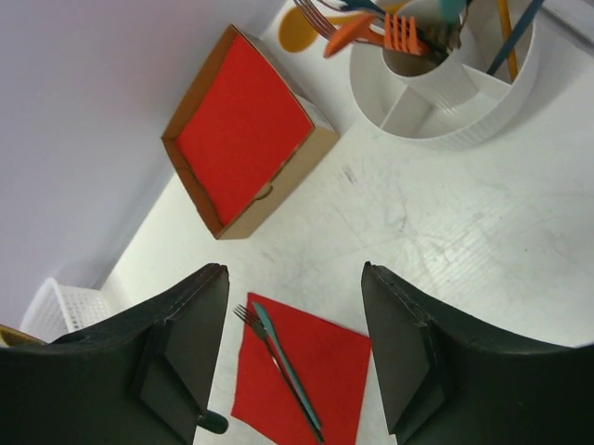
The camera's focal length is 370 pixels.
So how far away from us is the spot at 168,122 in this picture?

56.2 cm

Length of the straight line joining the paper napkin seen at 335,362 and the fork seen at 251,322?

14.5 cm

I need to know which is nearer the camera, the spot at 339,146 or the fork seen at 251,322.

the spot at 339,146

the depth at the paper napkin seen at 335,362?

45.6 cm

What's the z-distance of the spot at 95,258 from the camera?

76.1 cm

How far from the camera would you say the spot at 164,103 is?

54.9 cm

how far is the spot at 168,122 from the spot at 430,333 in real life

56.1 cm

